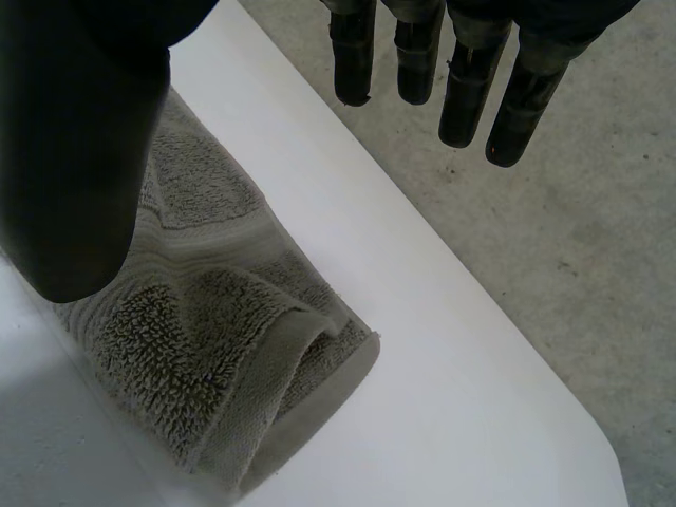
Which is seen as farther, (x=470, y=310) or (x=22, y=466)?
(x=470, y=310)

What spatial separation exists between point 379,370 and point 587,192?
415mm

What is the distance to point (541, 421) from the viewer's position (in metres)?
0.449

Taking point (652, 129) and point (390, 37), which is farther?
point (390, 37)

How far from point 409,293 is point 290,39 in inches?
19.44

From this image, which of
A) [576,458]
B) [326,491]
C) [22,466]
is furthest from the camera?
[576,458]

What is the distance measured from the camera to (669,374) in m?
0.541

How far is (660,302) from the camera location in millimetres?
530

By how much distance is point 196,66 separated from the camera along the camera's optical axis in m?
0.477

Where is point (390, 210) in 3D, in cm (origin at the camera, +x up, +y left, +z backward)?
(5.4, -7.6, -56.9)

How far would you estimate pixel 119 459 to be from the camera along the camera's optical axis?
0.157m

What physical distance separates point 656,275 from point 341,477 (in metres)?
0.516

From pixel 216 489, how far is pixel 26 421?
0.250 ft

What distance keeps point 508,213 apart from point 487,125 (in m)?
0.128

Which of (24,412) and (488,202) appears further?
(488,202)

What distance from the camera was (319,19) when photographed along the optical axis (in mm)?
661

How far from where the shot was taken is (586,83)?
0.520m

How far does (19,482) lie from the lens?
13.4 cm

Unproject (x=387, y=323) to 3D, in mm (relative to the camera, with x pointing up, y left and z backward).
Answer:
(-64, -46, -360)

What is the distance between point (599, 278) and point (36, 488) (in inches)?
24.42

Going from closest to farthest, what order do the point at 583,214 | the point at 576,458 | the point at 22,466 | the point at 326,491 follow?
the point at 22,466, the point at 326,491, the point at 576,458, the point at 583,214

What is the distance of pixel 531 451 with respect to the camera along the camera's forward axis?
38.8 centimetres

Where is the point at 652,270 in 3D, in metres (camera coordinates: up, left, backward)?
(-0.027, -0.407, -0.528)
